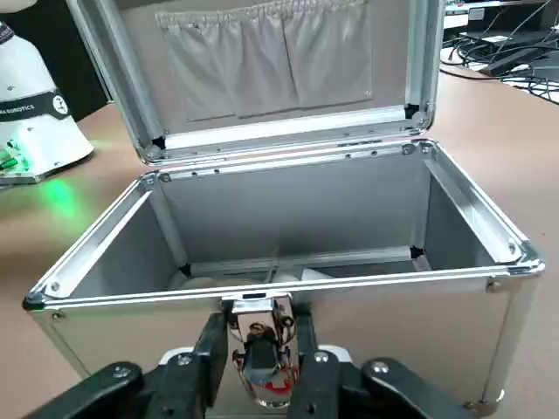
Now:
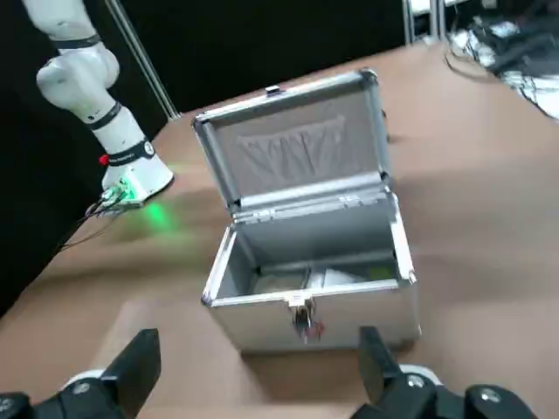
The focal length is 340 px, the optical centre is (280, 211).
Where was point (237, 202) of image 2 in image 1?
[158, 141]
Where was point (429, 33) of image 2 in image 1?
hidden
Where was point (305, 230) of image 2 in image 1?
[273, 199]
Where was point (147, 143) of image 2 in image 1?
[58, 98]
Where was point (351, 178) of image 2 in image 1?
[359, 114]
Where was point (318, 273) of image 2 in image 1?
[288, 275]
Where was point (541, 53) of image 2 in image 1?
[544, 58]
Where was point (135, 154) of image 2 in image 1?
[36, 107]
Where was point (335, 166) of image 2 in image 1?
[335, 90]
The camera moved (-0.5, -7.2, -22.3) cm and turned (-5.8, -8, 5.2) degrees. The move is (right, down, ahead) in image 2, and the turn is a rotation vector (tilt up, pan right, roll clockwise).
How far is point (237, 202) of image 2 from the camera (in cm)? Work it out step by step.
Match in image 1: (158, 141)
Lens distortion: small
Corrected for the turn = (158, 141) rotated by (5.8, 8, -5.2) degrees = (200, 117)
Disparity in y = 117 - 202 = -85 px
Pixels from centre = 117 - 211 = -94 px
Depth = (focal length · move down - pixels from centre · move ahead) / disparity = (340 · (-7.2) - (-94) · (-22.3)) / (-85) = (-2448 - 2096.2) / (-85) = -4544.2 / (-85) = 53.5 cm
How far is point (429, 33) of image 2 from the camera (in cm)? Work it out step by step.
Match in image 1: hidden, so can't triangulate
Estimated depth ≈ 133.4 cm
